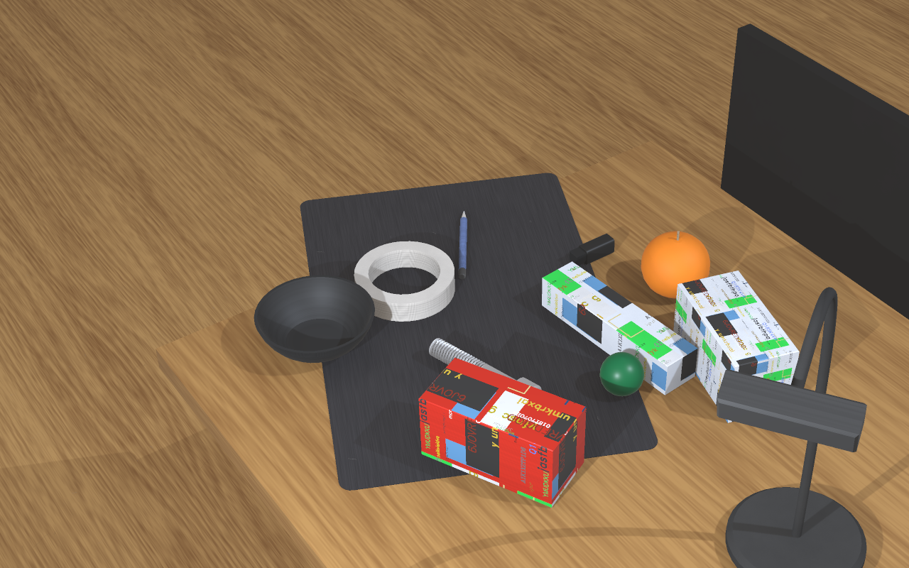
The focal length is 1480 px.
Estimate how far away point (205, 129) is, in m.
3.533
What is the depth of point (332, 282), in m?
1.533
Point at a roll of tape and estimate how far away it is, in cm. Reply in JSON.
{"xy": [411, 258], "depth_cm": 159.8}
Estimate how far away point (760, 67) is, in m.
1.779
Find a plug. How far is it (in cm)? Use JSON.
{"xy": [592, 250], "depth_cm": 159.2}
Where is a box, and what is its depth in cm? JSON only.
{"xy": [731, 331], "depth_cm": 140.0}
